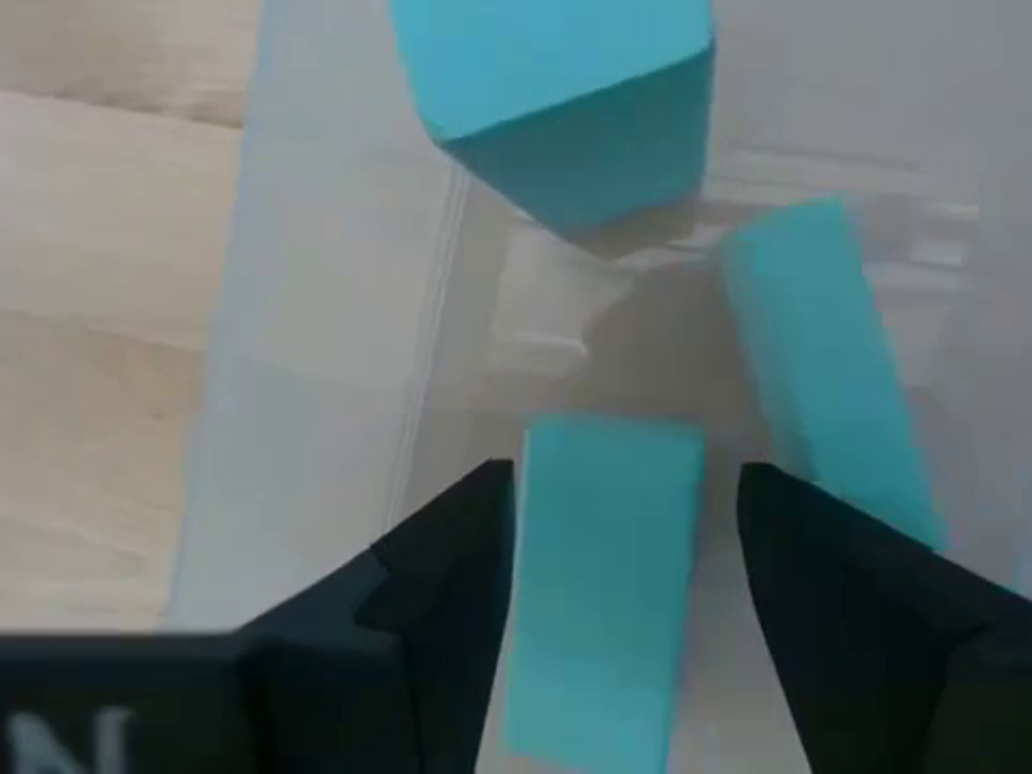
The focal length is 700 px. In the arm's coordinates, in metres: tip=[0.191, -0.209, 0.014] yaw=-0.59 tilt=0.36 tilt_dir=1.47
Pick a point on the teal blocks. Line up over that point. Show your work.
Teal blocks: at (588, 581)
Going straight down, the gripper lands at: (629, 499)
Offset right in the image ≈ -0.005 m
Offset up in the image ≈ -0.011 m
Image right, in the arm's axes = (cos(yaw), sin(yaw)) = (cos(-0.59), sin(-0.59)) = (0.831, -0.556)
Image up, in the arm's axes = (-sin(yaw), cos(yaw)) = (0.556, 0.831)
Move = offset right × image right + offset up × image up = -0.005 × (0.831, -0.556) + (-0.011) × (0.556, 0.831) = (-0.010, -0.006) m
New position = tip + move = (0.191, -0.209) + (-0.010, -0.006) = (0.181, -0.215) m
Distance to move = √((-0.010)² + (-0.006)²) = 0.012 m
Lined up before the move (within 0.02 m)? 0.012 < 0.02, so yes
